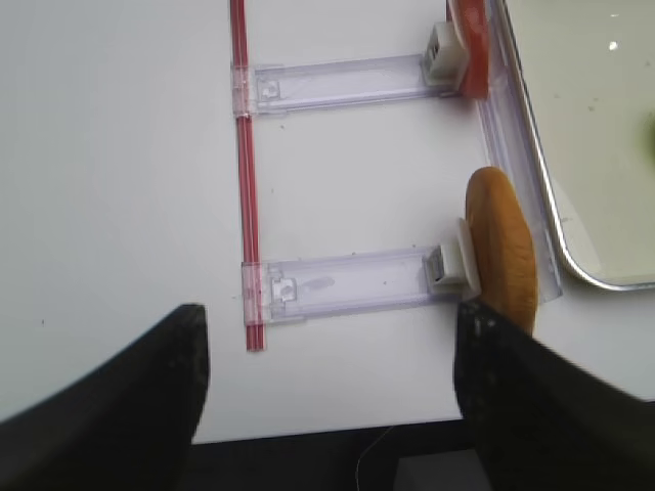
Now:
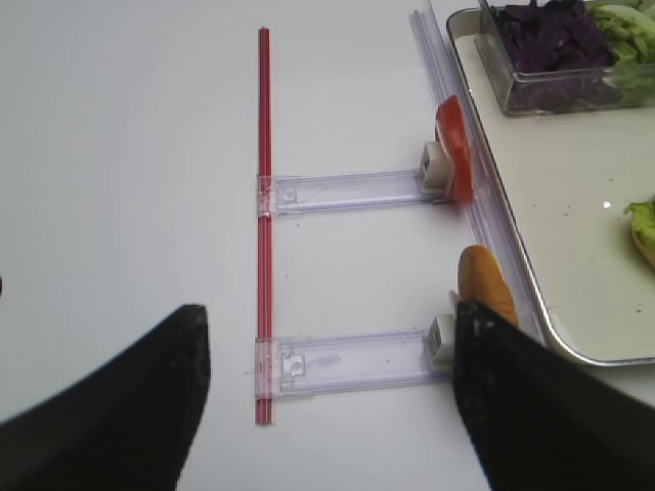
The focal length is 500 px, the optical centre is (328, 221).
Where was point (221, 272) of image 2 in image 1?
[198, 186]
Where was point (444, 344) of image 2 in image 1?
[448, 275]
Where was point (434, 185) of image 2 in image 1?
[442, 75]
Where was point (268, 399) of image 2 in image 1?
[259, 325]
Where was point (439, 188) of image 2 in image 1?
[448, 79]
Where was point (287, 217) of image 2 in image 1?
[269, 117]
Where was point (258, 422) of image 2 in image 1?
[249, 349]
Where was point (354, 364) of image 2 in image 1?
[349, 287]
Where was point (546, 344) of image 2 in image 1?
[556, 262]
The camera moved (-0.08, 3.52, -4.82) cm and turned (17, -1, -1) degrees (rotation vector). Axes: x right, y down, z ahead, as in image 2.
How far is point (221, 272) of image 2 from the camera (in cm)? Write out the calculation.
Same point in image 1: (198, 186)
Lens distortion: small
Without the rotation = (198, 186) rotated by (-17, 1, 1) degrees = (204, 334)
Disparity in y = 334 - 272 = 62 px
Pixels from centre = 334 - 221 = 113 px
Depth = (focal length · move down - pixels from centre · move ahead) / disparity = (500 · 3.52 - 113 · (-4.82)) / 62 = (1760 - (-544.66)) / 62 = 2304.66 / 62 = 37.2 cm
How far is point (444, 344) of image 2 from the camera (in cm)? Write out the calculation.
Same point in image 1: (448, 275)
Lens distortion: small
Without the rotation = (448, 275) rotated by (-17, 1, 1) degrees = (465, 438)
Disparity in y = 438 - 344 = 94 px
Pixels from centre = 438 - 221 = 217 px
Depth = (focal length · move down - pixels from centre · move ahead) / disparity = (500 · 3.52 - 217 · (-4.82)) / 94 = (1760 - (-1045.94)) / 94 = 2805.94 / 94 = 29.9 cm
